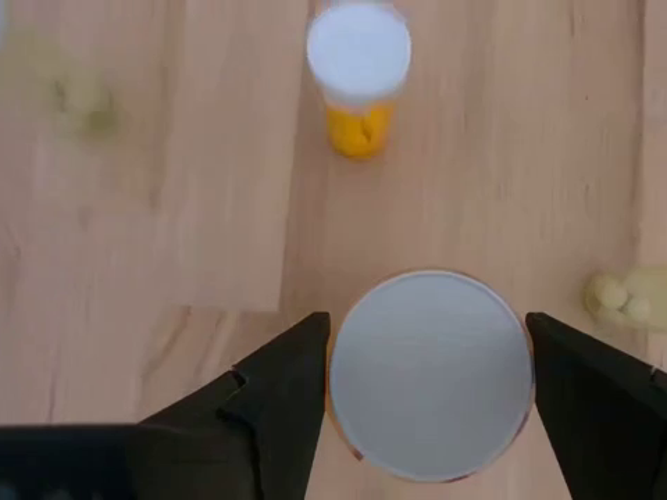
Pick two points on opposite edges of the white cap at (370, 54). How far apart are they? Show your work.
True span ≈ 2.6 cm
Opposite edges: (307, 54), (410, 54)
Apparent span = 410 - 307 = 103 px
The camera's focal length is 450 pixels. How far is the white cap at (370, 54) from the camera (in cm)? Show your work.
Distance from the camera = focal length · true span / apparent span = 450 · 2.6 / 103 = 11.4 cm
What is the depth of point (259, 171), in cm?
17.0
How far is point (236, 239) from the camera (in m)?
0.17
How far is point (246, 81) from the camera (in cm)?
17.3
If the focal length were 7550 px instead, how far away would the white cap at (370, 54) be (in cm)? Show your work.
Distance from the camera = focal length · true span / apparent span = 7550 · 2.6 / 103 = 190.6 cm
